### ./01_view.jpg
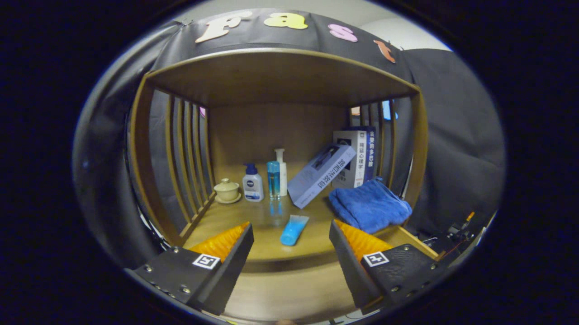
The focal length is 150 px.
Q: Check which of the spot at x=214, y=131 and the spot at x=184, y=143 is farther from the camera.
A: spot at x=214, y=131
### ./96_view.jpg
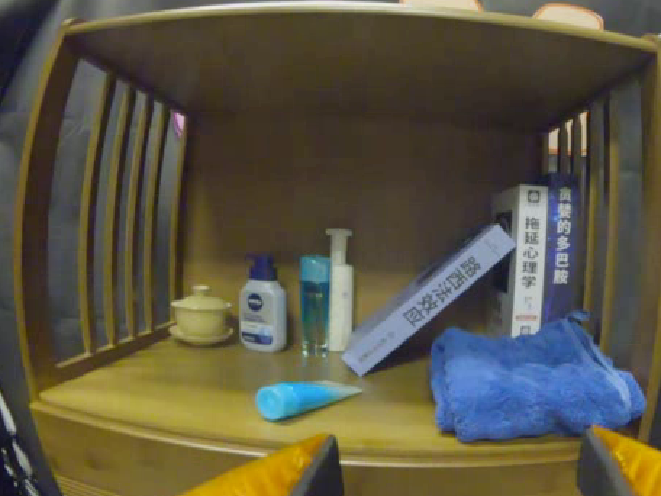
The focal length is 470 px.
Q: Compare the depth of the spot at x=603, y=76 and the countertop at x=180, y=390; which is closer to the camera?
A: spot at x=603, y=76
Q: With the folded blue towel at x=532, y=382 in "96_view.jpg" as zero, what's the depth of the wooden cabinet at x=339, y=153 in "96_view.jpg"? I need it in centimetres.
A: 35.8
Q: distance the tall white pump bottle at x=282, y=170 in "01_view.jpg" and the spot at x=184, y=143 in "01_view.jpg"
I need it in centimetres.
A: 31.8
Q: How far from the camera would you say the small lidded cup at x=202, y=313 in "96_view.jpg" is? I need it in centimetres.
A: 61.6
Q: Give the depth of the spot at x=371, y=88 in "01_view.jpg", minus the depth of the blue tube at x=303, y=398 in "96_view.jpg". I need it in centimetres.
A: -12.6
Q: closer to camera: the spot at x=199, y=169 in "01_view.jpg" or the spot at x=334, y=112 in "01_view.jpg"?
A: spot at x=199, y=169 in "01_view.jpg"
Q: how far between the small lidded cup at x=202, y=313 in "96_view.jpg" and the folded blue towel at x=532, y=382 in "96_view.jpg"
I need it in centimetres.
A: 43.5
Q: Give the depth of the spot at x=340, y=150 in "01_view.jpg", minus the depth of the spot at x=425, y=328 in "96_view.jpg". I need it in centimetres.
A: -23.5
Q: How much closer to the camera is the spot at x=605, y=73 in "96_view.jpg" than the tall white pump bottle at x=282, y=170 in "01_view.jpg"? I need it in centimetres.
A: 11.9
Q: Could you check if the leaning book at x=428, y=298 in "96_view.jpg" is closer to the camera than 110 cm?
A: Yes
